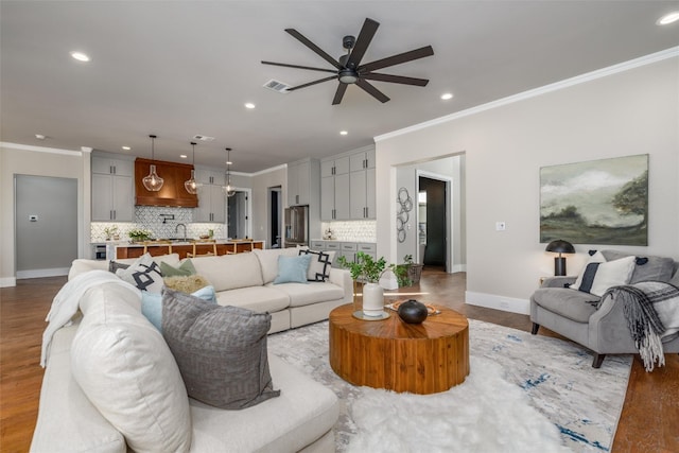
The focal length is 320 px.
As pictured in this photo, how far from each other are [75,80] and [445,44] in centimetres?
400

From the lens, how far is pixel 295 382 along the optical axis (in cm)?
145

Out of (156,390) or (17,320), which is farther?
(17,320)

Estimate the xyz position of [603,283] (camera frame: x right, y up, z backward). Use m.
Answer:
(2.43, -0.53, -2.94)

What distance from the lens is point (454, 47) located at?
9.81 feet

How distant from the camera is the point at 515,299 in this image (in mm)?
4207

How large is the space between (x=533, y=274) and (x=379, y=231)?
2649mm

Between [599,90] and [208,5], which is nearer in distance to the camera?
[208,5]

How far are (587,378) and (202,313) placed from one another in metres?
2.77

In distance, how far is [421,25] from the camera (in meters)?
2.67

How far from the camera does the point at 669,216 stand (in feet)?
10.2

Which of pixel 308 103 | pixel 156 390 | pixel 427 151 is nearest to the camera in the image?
pixel 156 390

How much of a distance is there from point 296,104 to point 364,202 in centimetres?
269

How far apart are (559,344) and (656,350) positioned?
727 mm

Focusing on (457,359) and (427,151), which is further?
(427,151)

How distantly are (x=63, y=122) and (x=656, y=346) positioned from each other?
7686 mm

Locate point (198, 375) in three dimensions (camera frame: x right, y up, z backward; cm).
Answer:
(-53, -56, -121)

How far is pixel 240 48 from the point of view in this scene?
2.98 m

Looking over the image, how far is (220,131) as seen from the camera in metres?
5.55

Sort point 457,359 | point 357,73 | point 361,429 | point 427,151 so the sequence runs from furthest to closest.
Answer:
point 427,151 > point 357,73 > point 457,359 > point 361,429

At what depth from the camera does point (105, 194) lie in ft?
23.4

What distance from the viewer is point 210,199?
8758 millimetres

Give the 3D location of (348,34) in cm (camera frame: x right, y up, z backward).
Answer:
(8, 166, -277)
